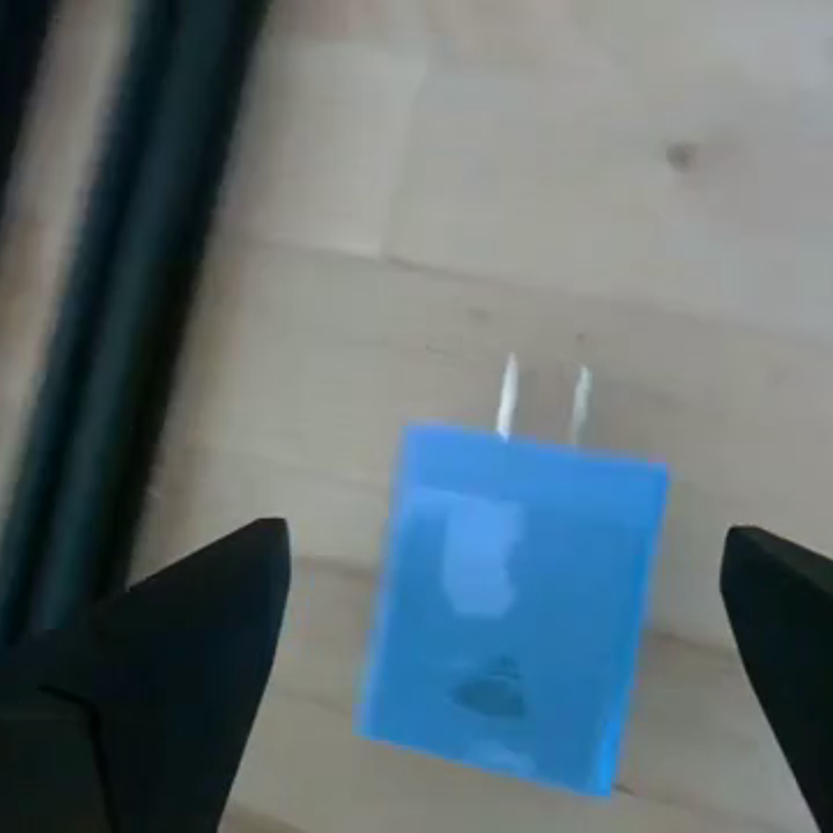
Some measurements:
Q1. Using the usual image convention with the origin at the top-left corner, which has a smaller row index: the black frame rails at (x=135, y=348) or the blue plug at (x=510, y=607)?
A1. The black frame rails

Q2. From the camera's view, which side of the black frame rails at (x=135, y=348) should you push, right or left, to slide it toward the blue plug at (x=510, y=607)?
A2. Left

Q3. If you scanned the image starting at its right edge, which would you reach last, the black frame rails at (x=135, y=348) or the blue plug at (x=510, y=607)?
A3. The black frame rails

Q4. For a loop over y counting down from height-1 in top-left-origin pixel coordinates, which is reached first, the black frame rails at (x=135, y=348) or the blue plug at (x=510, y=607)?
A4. The blue plug

